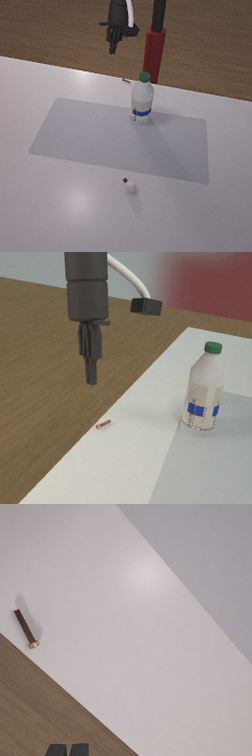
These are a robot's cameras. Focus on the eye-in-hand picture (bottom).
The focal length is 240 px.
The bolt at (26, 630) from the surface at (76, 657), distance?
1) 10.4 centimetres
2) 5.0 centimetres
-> 2) 5.0 centimetres
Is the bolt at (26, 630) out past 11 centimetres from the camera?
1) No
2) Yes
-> 2) Yes
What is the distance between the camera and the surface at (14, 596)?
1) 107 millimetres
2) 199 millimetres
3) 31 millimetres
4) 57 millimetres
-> 2) 199 millimetres
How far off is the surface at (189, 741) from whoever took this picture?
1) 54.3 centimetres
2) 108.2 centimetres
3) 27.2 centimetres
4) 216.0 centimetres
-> 3) 27.2 centimetres
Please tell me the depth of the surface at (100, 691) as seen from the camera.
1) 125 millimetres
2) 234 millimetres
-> 2) 234 millimetres
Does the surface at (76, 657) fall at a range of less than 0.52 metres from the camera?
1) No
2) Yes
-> 2) Yes
